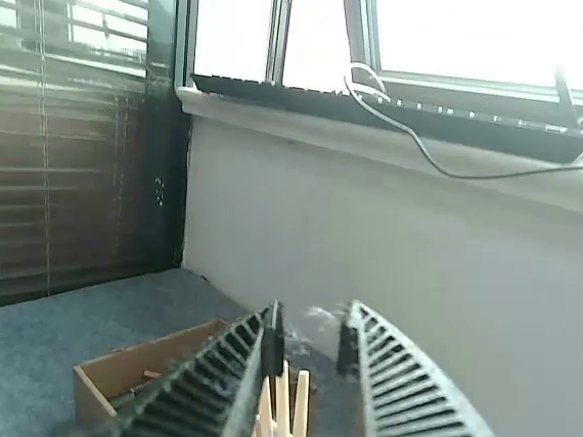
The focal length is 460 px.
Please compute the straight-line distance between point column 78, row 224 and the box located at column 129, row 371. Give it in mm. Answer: Best guess: 284 millimetres.
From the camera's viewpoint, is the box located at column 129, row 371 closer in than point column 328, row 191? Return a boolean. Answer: True
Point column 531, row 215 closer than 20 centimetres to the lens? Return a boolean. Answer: False
